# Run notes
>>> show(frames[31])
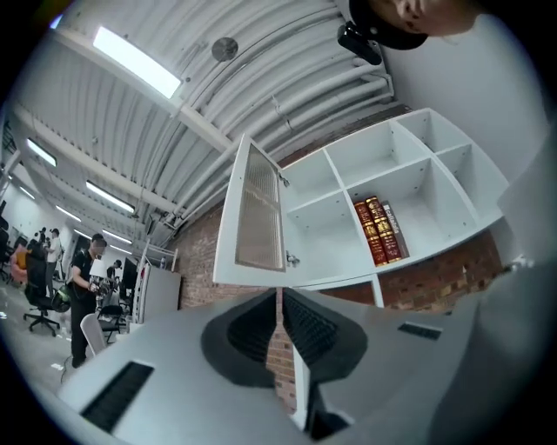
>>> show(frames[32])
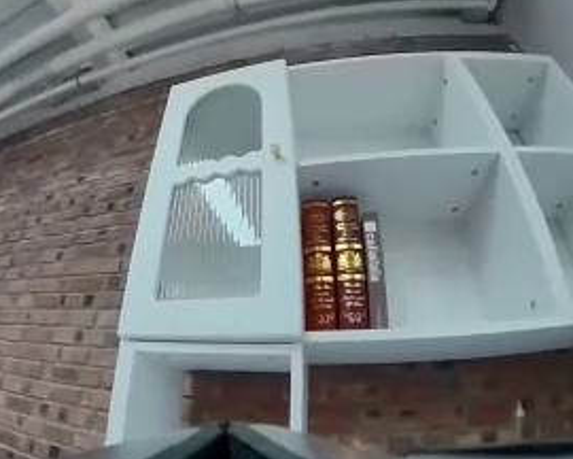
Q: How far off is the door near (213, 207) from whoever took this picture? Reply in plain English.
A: The camera is separated from the door near (213, 207) by 55.5 cm.
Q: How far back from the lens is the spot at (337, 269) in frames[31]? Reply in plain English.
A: The scene depth at the spot at (337, 269) in frames[31] is 57.9 cm.
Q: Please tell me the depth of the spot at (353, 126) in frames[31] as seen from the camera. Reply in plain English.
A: From where the picture was taken, the spot at (353, 126) in frames[31] is about 96.1 cm away.
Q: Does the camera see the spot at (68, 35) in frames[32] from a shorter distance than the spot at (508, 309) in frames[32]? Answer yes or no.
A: no
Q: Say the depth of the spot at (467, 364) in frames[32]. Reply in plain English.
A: The spot at (467, 364) in frames[32] is at a depth of 65.4 cm.
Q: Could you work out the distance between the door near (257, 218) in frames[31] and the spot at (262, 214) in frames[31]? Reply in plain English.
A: distance from the door near (257, 218) in frames[31] to the spot at (262, 214) in frames[31] is roughly 3.7 cm
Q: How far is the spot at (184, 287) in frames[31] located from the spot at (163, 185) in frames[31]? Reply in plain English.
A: The 3D distance between the spot at (184, 287) in frames[31] and the spot at (163, 185) in frames[31] comes to 184.8 cm.
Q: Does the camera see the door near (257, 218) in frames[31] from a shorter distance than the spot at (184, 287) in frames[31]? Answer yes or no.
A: yes
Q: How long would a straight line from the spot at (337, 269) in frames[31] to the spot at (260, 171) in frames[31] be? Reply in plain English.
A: The distance from the spot at (337, 269) in frames[31] to the spot at (260, 171) in frames[31] is 57.3 cm.
